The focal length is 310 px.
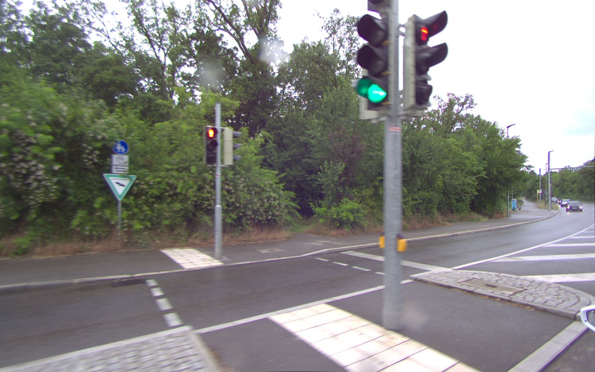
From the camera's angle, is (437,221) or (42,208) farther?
(437,221)

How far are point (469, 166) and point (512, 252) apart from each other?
61.9 feet

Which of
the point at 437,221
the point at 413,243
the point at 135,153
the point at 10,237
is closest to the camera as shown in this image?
the point at 10,237

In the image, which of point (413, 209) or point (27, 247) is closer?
point (27, 247)

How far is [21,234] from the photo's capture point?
25.1 ft

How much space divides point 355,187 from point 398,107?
1131 centimetres

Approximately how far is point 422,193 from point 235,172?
11111 millimetres

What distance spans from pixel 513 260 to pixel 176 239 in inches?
369

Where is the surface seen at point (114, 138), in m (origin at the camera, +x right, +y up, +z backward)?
(-5.42, 1.41, -8.94)

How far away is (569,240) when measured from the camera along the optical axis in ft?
35.4

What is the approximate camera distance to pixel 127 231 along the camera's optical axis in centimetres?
922

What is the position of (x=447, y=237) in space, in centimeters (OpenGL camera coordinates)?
(568, -184, -1172)

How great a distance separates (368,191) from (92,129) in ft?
38.7

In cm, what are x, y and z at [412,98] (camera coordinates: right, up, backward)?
(113, 86, -307)

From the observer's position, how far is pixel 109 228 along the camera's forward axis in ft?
30.0

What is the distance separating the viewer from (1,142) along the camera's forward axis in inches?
282

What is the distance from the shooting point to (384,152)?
130 inches

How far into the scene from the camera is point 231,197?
10513 millimetres

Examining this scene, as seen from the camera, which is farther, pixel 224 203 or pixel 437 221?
pixel 437 221

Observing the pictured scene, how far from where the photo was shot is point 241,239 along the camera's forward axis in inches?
422

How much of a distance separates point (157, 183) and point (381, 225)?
27.5 ft

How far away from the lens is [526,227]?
16199 millimetres

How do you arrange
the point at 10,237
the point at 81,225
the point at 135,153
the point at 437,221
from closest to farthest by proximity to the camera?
the point at 10,237 < the point at 81,225 < the point at 135,153 < the point at 437,221
